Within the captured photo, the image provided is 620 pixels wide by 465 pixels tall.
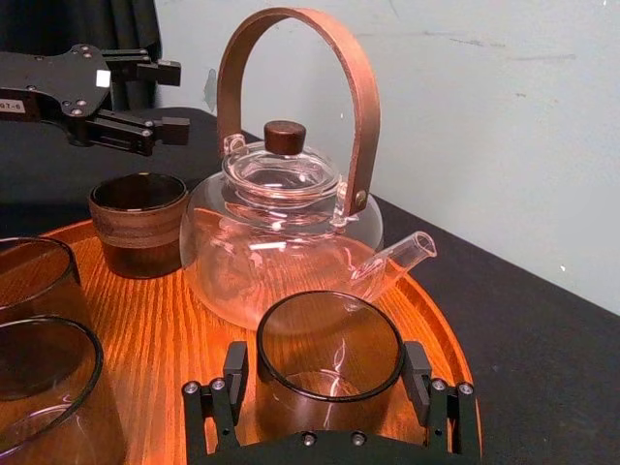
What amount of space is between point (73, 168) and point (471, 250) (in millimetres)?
467

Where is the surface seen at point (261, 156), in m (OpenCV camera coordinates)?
(-0.033, -0.053, 0.247)

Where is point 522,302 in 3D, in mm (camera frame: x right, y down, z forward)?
(171, 52, 309)

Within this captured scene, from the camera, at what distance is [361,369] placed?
7.55 inches

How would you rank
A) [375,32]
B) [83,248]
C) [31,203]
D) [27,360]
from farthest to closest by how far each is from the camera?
[375,32] → [31,203] → [83,248] → [27,360]

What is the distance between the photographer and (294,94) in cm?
54.6

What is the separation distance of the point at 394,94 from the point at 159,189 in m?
0.268

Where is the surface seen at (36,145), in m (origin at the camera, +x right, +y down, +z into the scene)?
(-0.377, -0.127, 0.516)

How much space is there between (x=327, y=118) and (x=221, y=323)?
0.341 metres

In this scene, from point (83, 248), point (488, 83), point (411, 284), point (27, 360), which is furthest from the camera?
point (488, 83)

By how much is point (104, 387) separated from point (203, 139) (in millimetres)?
504

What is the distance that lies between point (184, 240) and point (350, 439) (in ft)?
0.584

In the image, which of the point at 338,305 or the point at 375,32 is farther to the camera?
the point at 375,32

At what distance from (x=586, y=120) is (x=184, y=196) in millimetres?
315

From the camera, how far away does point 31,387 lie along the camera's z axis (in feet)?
0.625

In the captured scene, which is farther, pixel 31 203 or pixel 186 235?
pixel 31 203

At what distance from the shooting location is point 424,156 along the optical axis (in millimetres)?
411

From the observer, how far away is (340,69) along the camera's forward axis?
1.530 feet

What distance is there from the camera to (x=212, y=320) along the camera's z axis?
10.18 inches

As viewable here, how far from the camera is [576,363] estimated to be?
25.6cm

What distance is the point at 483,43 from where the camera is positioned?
335 millimetres

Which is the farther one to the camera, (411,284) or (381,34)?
(381,34)

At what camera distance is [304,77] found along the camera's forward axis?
51.9cm
